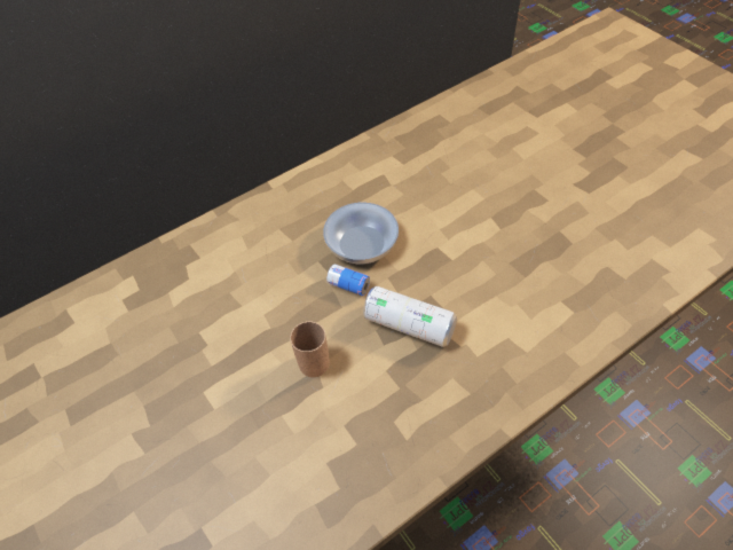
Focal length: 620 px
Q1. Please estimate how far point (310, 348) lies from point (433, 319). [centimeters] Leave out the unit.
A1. 19

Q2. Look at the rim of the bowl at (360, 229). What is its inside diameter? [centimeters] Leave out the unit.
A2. 12

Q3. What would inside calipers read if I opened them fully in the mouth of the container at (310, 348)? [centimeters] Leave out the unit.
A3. 5

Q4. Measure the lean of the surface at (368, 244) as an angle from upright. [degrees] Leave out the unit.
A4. 90

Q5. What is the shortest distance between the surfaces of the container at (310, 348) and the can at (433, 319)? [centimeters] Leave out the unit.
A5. 8

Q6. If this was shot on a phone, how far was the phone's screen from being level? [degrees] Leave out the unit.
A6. 37

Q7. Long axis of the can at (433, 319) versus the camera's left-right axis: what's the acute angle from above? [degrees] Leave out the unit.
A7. 24

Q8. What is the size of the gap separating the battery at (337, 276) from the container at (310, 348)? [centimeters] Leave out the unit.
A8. 11

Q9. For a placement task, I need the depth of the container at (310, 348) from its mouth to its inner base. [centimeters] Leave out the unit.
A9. 7

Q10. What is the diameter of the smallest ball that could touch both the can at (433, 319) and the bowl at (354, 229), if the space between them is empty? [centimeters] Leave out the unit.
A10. 6

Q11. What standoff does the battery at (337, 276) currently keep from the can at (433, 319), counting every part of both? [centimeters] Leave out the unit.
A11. 2

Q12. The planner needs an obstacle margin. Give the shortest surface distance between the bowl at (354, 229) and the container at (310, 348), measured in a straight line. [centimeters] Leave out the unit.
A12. 15

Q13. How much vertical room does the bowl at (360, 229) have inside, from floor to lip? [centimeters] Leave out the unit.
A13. 3

